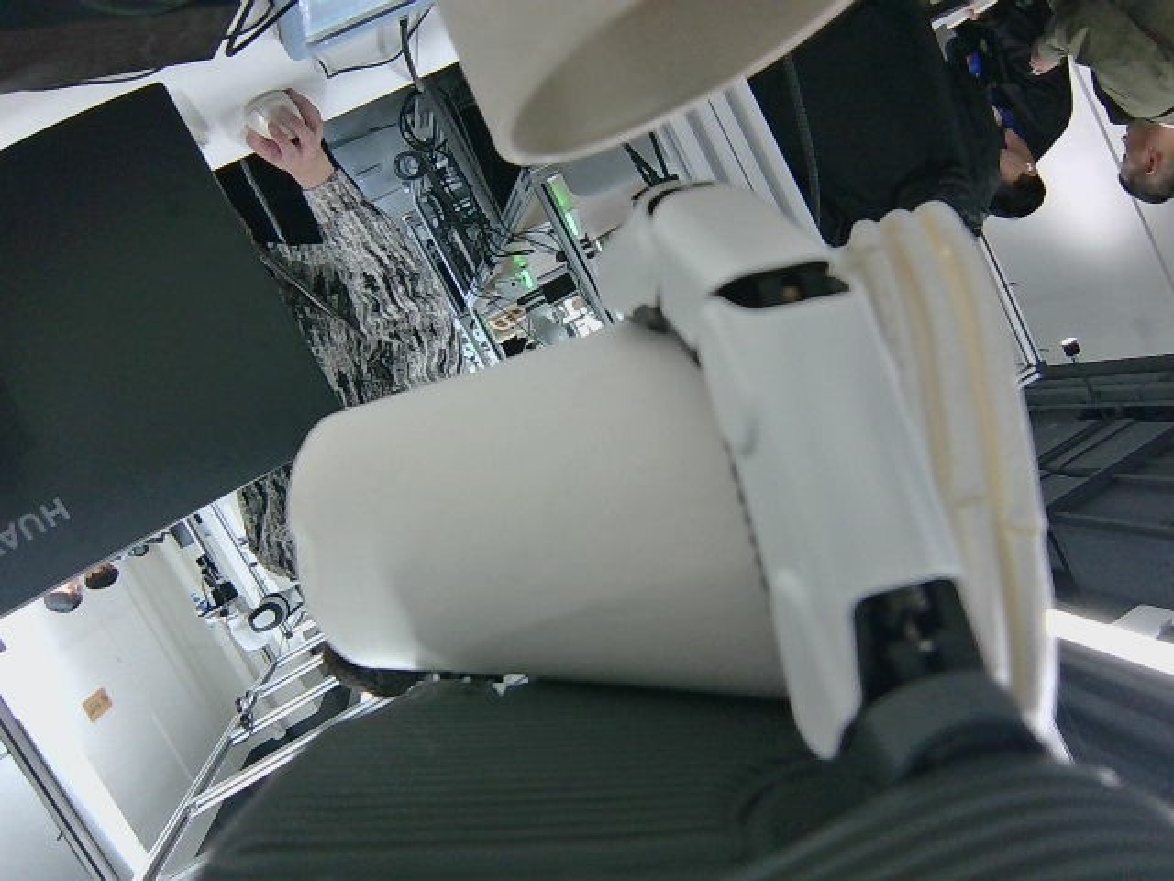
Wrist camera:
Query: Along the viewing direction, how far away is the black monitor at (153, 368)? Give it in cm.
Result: 63.8
